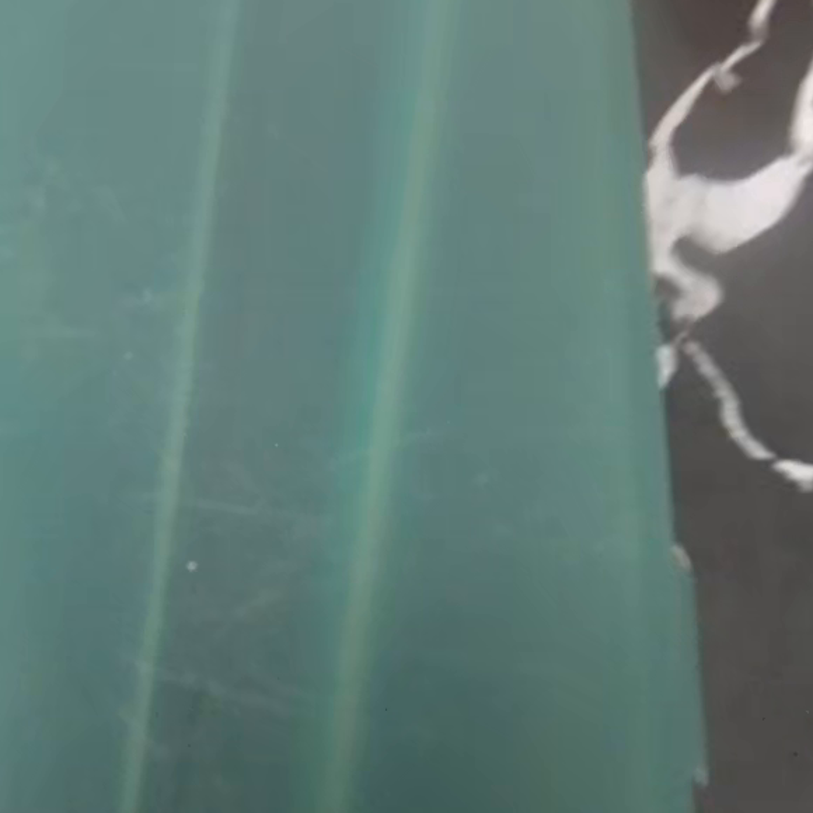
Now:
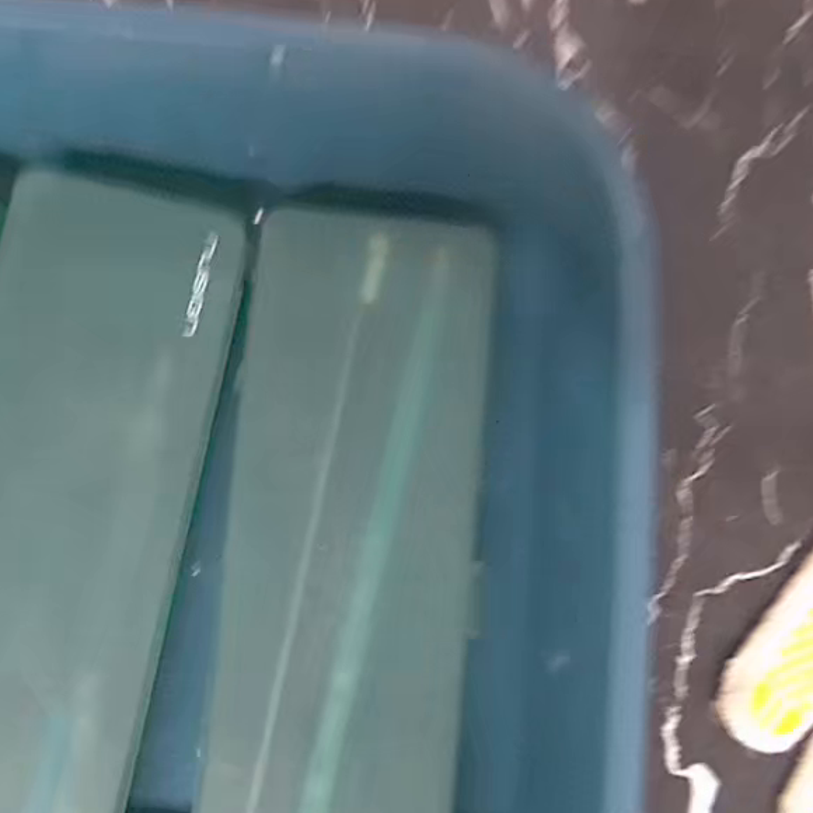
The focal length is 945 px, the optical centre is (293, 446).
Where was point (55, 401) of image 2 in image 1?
out of view
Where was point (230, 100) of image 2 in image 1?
out of view
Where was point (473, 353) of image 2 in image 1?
out of view
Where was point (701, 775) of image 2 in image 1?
out of view
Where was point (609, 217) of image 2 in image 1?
out of view
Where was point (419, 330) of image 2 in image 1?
out of view
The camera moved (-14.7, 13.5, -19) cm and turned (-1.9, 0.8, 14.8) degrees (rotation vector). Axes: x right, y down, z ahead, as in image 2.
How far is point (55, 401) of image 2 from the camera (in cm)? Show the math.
Match in image 1: out of view, so can't triangulate
Depth ≈ 25.8 cm
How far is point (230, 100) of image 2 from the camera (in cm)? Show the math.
Match in image 1: out of view, so can't triangulate
Depth ≈ 24.0 cm
